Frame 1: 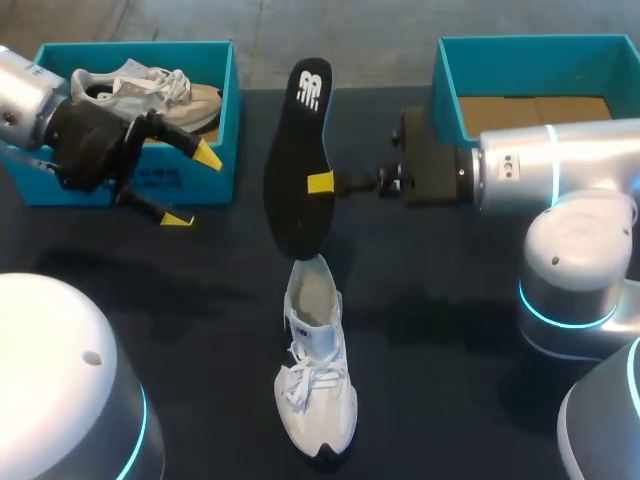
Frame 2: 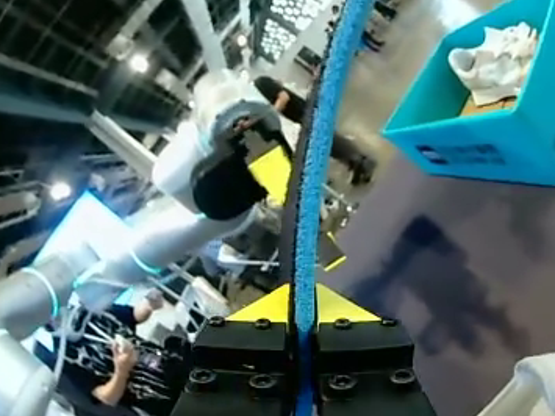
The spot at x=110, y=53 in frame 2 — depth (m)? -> 5.24
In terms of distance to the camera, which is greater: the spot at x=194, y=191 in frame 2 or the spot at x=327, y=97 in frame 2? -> spot at x=194, y=191 in frame 2
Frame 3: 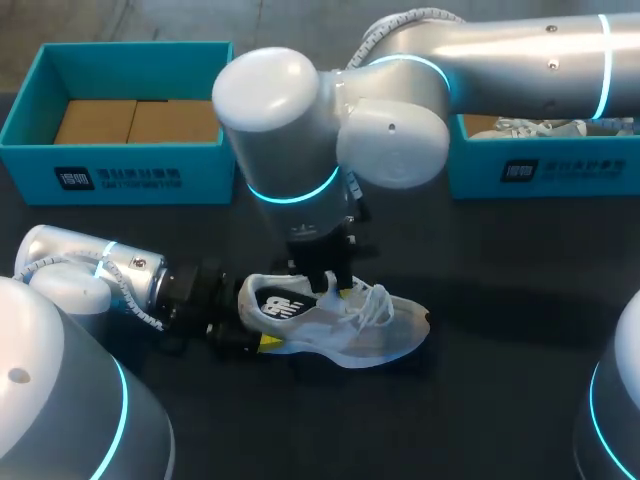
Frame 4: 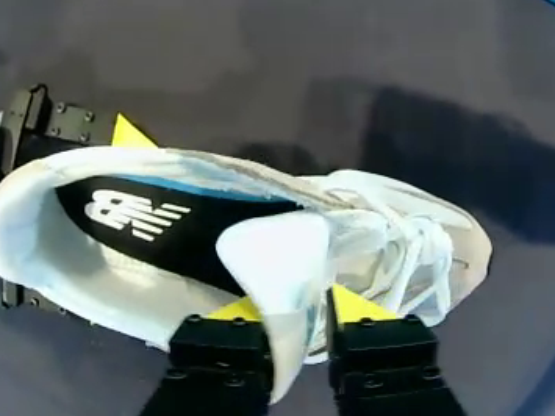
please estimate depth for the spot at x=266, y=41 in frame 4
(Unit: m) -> 0.21
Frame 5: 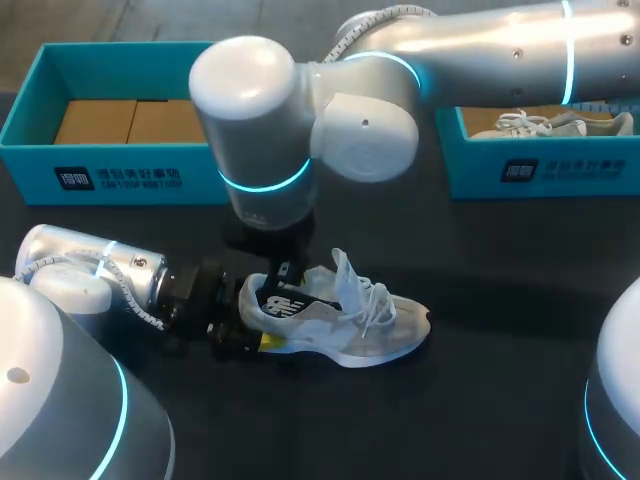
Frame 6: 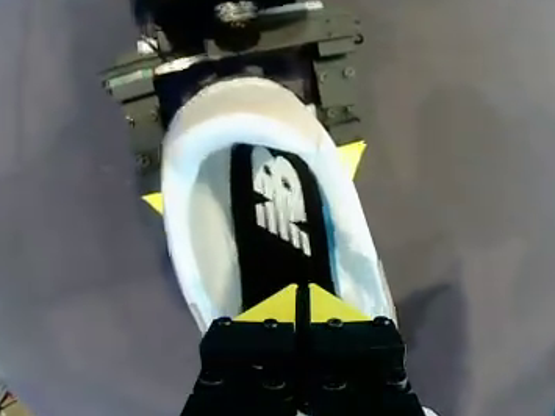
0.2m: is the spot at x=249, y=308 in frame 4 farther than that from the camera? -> No.
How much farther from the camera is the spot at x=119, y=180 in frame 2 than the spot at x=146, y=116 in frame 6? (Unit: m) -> 6.59
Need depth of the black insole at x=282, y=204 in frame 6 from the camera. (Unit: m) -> 0.17
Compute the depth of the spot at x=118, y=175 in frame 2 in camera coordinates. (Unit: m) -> 6.72
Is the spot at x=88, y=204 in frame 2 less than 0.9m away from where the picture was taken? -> No.
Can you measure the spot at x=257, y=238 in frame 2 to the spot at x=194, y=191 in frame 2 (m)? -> 2.35
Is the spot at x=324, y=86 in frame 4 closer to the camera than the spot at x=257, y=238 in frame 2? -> Yes.
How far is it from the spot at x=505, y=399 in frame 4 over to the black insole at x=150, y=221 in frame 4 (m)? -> 0.41
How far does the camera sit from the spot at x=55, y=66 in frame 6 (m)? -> 0.19
